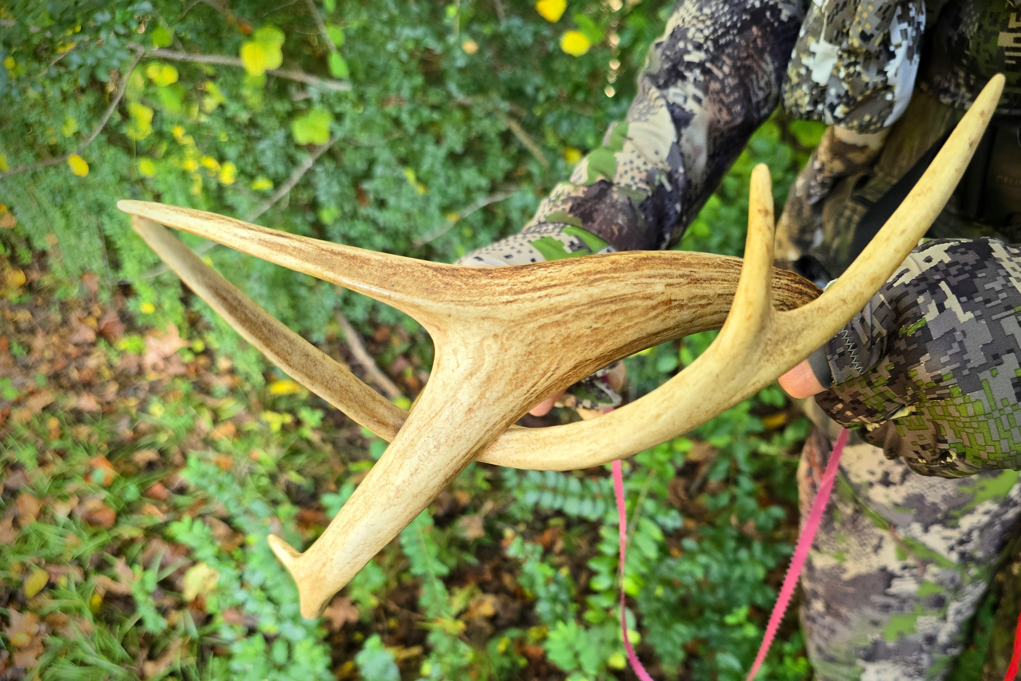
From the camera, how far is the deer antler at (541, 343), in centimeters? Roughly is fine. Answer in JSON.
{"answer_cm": 33}
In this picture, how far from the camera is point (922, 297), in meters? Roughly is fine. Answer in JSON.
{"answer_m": 0.34}
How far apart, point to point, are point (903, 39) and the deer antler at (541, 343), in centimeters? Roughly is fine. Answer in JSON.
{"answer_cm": 33}
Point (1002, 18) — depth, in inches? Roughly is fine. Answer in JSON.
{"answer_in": 16}
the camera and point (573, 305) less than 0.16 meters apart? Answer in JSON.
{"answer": false}
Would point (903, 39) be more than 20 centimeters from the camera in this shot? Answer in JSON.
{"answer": true}
